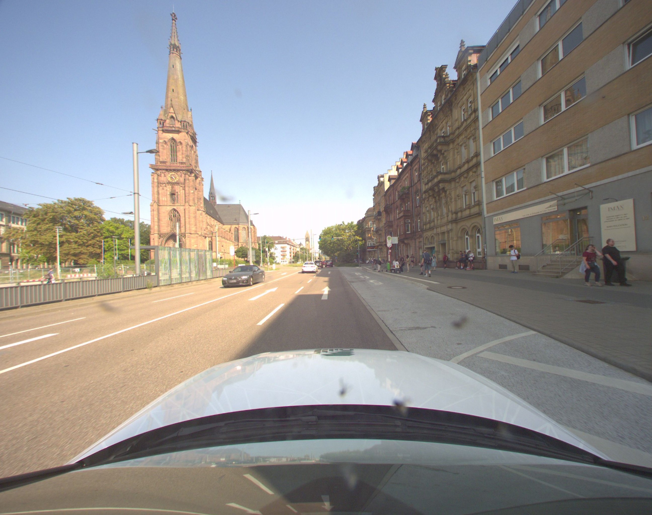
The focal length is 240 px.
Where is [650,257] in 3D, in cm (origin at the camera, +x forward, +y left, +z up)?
(986, -1294, -7)

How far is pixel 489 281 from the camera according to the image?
486 inches

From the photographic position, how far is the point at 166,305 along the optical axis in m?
9.27

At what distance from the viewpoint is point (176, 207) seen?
77673 mm

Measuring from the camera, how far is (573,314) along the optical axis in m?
5.33

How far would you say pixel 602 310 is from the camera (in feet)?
18.7

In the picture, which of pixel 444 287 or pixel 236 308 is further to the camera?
pixel 444 287

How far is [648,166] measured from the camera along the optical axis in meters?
9.85

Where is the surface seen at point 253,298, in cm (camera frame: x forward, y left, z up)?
(1019, 323, -176)

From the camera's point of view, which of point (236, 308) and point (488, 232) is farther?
point (488, 232)

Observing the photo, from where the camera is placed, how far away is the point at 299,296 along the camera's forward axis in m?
10.6

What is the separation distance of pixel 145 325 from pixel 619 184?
1873 centimetres

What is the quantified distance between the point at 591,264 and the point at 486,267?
11187 mm

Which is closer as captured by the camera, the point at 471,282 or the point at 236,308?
the point at 236,308

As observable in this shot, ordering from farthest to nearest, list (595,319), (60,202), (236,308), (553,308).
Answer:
(60,202)
(236,308)
(553,308)
(595,319)

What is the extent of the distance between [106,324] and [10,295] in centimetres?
593

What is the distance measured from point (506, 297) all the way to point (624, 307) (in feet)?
7.89

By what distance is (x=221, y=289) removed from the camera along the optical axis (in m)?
15.0

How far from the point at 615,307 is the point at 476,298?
2928mm

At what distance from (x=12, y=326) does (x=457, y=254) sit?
28.3 m

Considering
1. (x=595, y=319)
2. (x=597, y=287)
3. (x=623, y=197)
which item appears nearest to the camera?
(x=595, y=319)

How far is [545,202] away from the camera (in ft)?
48.1

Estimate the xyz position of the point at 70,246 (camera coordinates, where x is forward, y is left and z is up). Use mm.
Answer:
(54474, 58128, 2065)
